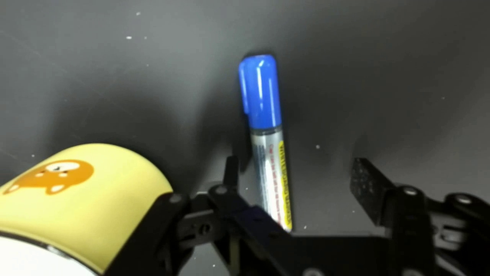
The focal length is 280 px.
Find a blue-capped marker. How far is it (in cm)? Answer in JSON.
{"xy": [270, 146], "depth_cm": 15.4}
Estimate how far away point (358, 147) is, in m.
0.171
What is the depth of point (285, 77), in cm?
15.5
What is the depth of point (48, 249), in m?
0.091
